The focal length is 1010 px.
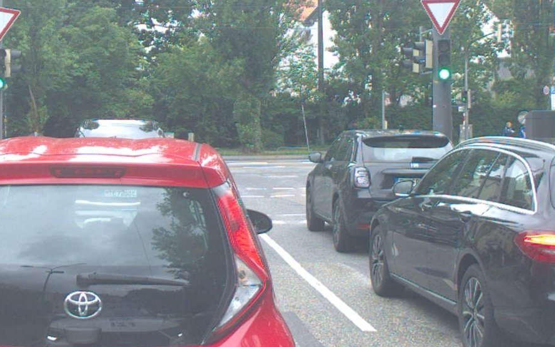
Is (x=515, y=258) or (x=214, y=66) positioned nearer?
(x=515, y=258)

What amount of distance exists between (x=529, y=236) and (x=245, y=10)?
4739 cm

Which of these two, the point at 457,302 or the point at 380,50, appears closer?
the point at 457,302

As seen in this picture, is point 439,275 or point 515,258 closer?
point 515,258

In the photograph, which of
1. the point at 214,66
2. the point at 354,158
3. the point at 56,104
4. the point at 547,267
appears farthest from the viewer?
the point at 56,104

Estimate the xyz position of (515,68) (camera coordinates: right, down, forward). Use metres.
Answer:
(14.22, -6.03, 62.56)

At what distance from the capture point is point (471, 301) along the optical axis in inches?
282

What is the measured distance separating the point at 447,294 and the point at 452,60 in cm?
5749

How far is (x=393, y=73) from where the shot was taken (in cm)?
6196

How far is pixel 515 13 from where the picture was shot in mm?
60962

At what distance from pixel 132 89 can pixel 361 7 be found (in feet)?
48.6

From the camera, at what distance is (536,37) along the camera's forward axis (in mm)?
61247

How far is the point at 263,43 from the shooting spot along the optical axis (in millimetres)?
52973

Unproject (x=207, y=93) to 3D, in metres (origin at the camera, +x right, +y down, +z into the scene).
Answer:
(-4.04, -4.40, 58.35)

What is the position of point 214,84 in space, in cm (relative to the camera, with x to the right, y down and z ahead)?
(-368, -495, 5855)

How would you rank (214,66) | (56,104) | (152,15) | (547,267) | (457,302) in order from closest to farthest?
1. (547,267)
2. (457,302)
3. (214,66)
4. (56,104)
5. (152,15)

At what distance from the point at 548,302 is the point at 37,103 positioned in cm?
4799

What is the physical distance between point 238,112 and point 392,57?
14.8 metres

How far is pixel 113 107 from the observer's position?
58.1 m

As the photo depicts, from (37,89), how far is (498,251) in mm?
47611

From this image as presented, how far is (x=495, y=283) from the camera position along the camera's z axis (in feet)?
22.3

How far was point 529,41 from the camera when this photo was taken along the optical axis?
6148 centimetres

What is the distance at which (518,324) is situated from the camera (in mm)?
6449
